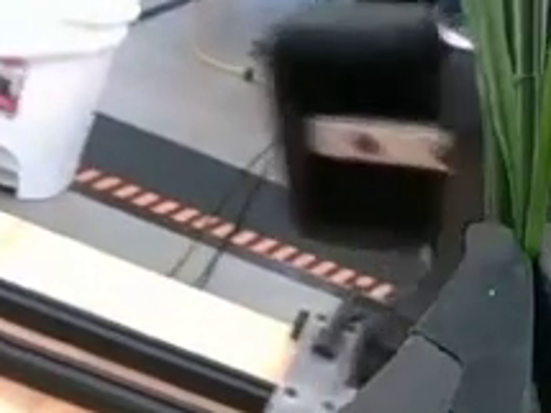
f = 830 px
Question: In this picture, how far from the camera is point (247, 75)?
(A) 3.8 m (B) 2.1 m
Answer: (A)

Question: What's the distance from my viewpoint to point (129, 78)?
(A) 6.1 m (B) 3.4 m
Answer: (B)

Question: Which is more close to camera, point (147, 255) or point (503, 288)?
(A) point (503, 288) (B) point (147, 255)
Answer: (A)

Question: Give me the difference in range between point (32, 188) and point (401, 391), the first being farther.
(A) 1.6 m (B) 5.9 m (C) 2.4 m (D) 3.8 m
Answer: (C)

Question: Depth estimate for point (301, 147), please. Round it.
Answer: 0.2 m.

